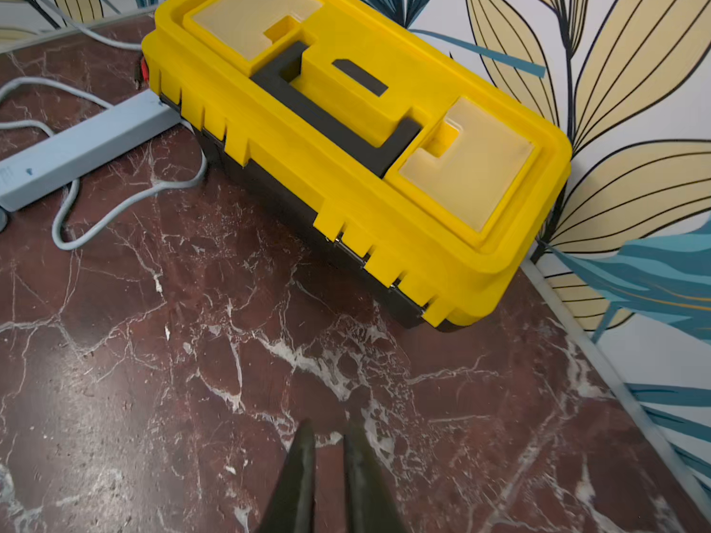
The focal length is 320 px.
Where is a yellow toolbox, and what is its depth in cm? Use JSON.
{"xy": [419, 173], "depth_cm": 22.9}
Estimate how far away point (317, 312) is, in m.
0.37
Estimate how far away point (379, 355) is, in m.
0.36
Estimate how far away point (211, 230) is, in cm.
39.2
